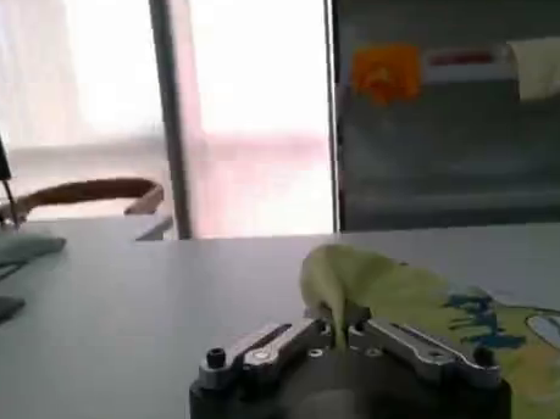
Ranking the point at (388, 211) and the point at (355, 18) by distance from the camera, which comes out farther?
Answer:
The point at (355, 18).
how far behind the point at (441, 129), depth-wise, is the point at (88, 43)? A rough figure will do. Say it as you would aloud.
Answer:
Thirty-six centimetres.
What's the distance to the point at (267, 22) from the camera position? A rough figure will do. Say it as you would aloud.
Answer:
One hundred sixty-five centimetres.
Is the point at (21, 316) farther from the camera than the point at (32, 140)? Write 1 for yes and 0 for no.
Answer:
0
